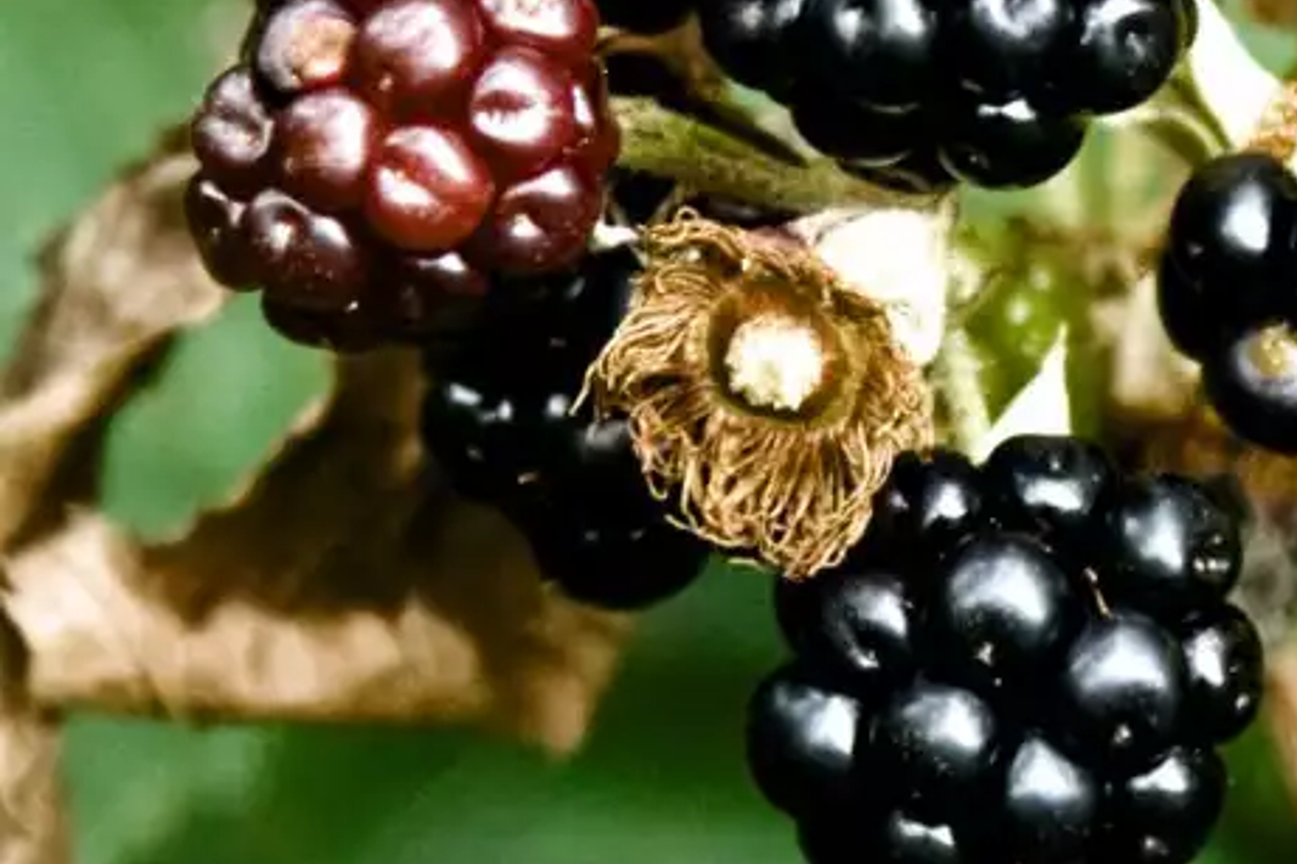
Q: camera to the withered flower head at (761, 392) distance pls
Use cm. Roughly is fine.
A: It's 15 cm away.
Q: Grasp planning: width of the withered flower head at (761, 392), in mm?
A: Close to 13 mm.
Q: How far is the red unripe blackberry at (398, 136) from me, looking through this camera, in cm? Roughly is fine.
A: The camera is 14 cm from the red unripe blackberry at (398, 136).
